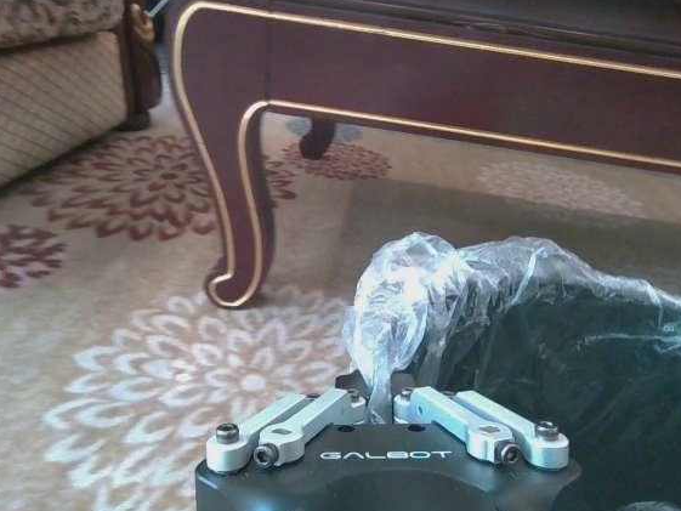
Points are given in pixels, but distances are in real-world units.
Operator: So how far is pixel (340, 210) from pixel (117, 352)?
Robot: Around 21.9 in, point to point.
Operator: Work out how far pixel (86, 469) is from the camera's viewpoint.
Robot: Estimated at 18.4 in.
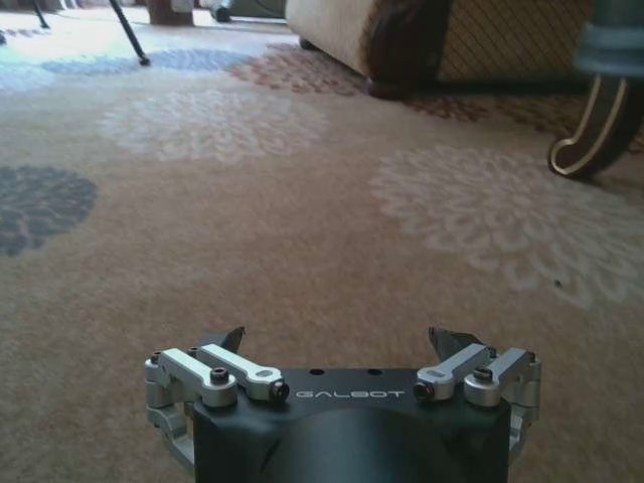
Operator: So how far is pixel (176, 123) from pixel (572, 302)?
Robot: Around 27.2 in, point to point.
Operator: Work out how far pixel (176, 123) is from the camera's viewpoint.
Robot: Estimated at 29.2 in.
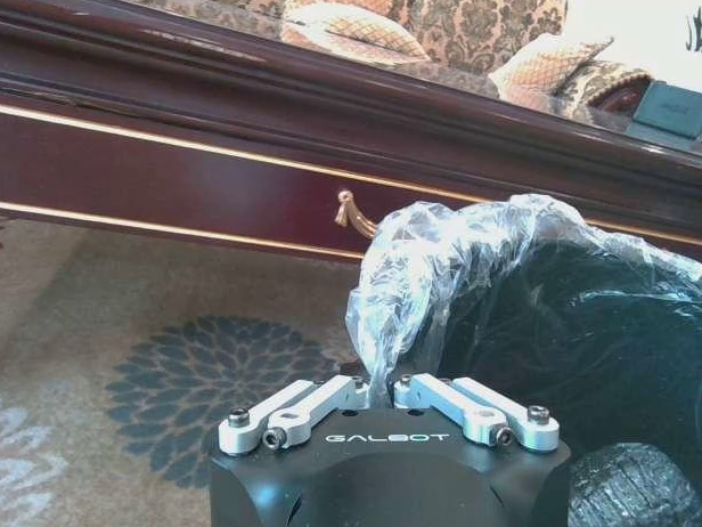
Operator: So how far is pixel (601, 95) from pixel (409, 27)?
Robot: Around 32.9 in, point to point.
Operator: Work out how far pixel (190, 321) is from the camera's viewpoint.
Robot: Estimated at 31.7 in.
